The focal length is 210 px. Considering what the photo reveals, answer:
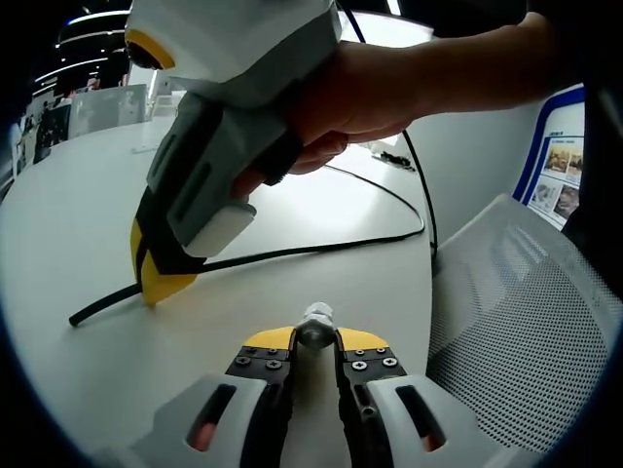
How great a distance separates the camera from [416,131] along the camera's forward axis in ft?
6.454

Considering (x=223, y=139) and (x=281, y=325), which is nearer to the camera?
(x=223, y=139)

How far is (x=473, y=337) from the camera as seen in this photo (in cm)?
14.4

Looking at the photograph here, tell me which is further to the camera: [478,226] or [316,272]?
[478,226]

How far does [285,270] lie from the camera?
0.176 metres

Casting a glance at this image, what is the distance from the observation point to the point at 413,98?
6.8 cm

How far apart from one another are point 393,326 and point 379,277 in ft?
0.204

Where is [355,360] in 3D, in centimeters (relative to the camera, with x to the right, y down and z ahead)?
(1.7, 5.3, 7.5)

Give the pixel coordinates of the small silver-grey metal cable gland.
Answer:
(313, 322)

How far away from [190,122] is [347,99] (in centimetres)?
7.1

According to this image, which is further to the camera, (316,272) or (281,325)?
(316,272)

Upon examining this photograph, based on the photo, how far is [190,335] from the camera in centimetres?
9.9

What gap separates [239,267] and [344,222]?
0.560 feet

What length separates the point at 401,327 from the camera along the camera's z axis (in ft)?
0.515

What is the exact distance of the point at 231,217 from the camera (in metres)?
0.078

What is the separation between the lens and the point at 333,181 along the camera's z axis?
1.464ft

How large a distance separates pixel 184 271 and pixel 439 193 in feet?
8.366

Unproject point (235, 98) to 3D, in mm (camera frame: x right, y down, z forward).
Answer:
(-28, -48, 57)
